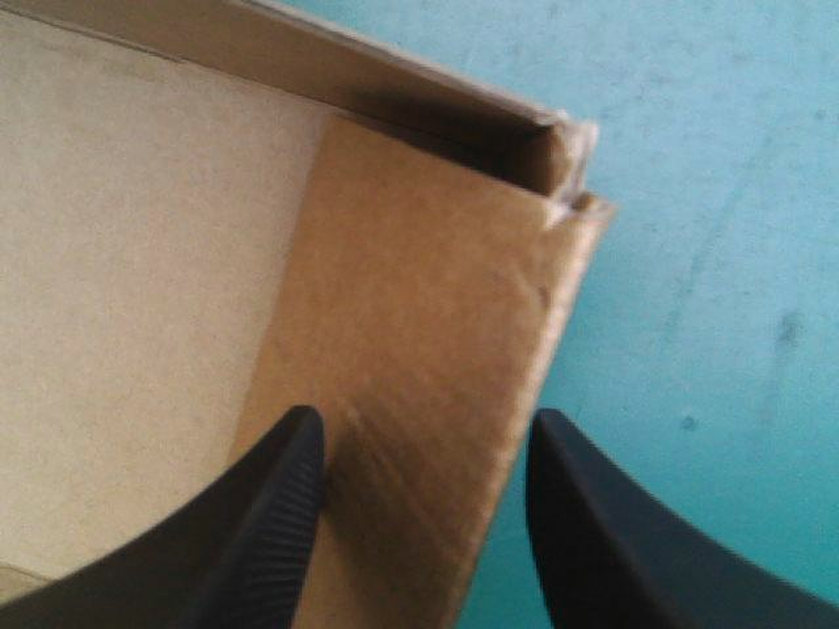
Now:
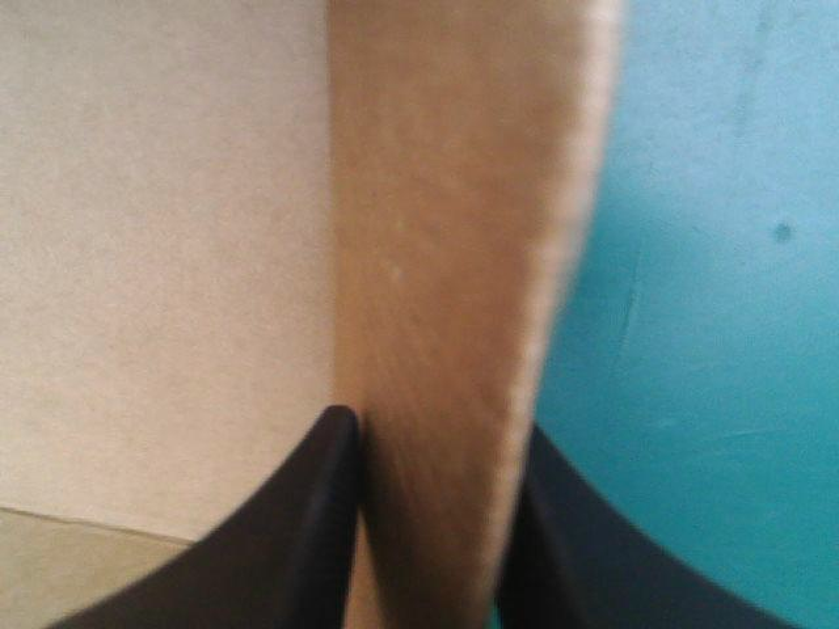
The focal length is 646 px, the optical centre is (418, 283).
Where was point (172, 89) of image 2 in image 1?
[230, 207]
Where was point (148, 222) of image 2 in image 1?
[177, 309]
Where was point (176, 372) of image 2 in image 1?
[165, 444]
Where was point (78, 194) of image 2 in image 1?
[118, 273]
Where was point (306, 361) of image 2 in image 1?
hidden
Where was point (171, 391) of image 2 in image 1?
[156, 459]
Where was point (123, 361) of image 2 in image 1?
[118, 425]
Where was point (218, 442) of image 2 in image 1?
hidden
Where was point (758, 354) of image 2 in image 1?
hidden
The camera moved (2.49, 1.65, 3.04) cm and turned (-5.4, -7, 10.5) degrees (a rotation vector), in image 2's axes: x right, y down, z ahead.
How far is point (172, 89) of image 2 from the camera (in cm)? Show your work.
Same point in image 1: (230, 207)
Lens distortion: small
Without the rotation = (230, 207) rotated by (5.4, 7, -10.5) degrees = (295, 176)
Disparity in x = 295 - 172 = 123 px
Pixels from centre = 295 - 418 = -123 px
Depth = (focal length * move right - pixels from centre * move ahead) / disparity = (646 * 2.49 - (-123) * 3.04) / 123 = (1608.54 - (-373.92)) / 123 = 1982.46 / 123 = 16.1 cm
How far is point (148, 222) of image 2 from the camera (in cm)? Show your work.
Same point in image 1: (177, 309)
Lens distortion: small
Without the rotation = (177, 309) rotated by (5.4, 7, -10.5) degrees = (266, 283)
Disparity in x = 266 - 148 = 118 px
Pixels from centre = 266 - 418 = -152 px
Depth = (focal length * move right - pixels from centre * move ahead) / disparity = (646 * 2.49 - (-152) * 3.04) / 118 = (1608.54 - (-462.08)) / 118 = 2070.62 / 118 = 17.5 cm
